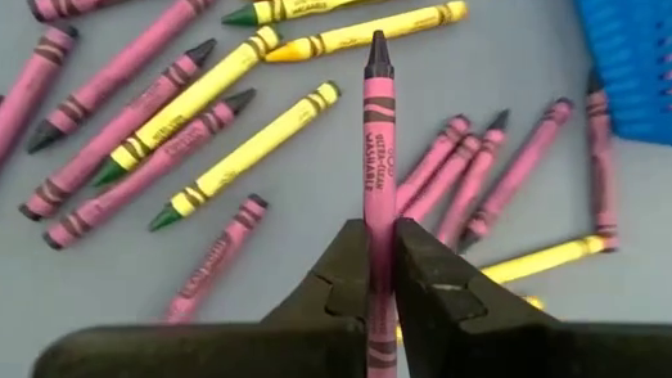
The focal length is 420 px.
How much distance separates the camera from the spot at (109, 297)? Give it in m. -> 0.158 meters.
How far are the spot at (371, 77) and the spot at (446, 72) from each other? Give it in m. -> 0.101 meters.
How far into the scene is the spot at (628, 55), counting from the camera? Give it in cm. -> 18.6 centimeters.
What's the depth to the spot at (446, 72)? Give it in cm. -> 19.0 centimeters.
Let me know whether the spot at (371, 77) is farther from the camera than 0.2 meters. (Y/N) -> N.
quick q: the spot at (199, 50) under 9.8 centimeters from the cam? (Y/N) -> N.
